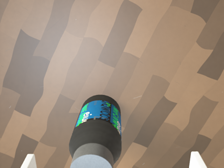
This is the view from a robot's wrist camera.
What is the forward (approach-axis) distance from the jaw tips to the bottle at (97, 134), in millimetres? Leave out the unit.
46
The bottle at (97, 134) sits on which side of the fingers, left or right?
left
